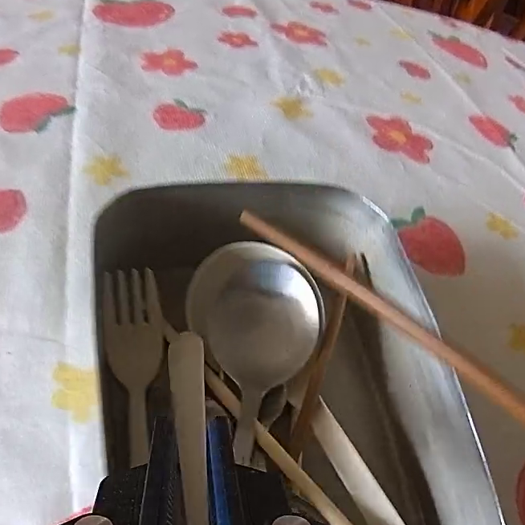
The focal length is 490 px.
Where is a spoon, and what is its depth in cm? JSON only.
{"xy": [266, 315], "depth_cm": 19.4}
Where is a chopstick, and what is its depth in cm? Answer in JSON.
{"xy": [315, 497], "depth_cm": 15.7}
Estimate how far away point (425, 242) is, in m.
0.268
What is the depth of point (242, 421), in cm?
17.5
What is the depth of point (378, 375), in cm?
20.9
